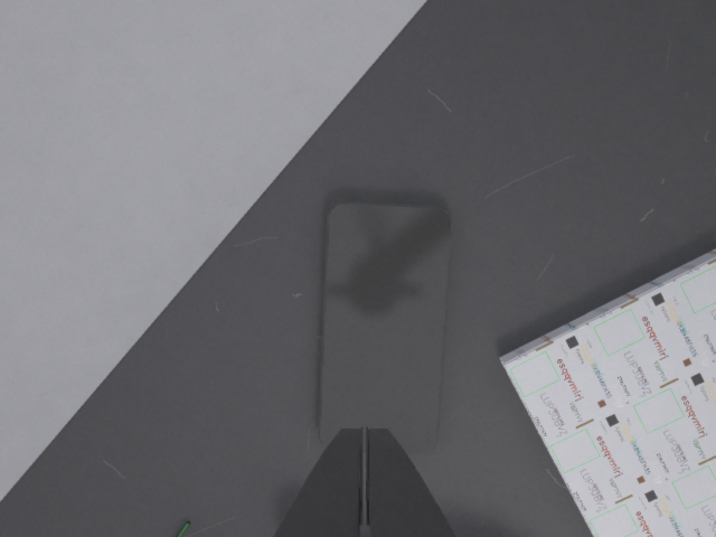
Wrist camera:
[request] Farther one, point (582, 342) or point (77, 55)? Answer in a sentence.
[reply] I think point (77, 55).
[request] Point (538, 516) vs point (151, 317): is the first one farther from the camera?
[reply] no
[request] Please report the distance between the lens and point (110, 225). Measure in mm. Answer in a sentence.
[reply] Point (110, 225) sits about 1140 mm away.
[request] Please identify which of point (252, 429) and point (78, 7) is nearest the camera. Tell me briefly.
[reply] Point (252, 429).
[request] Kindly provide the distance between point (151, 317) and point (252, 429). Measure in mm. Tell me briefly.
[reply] approx 1007 mm
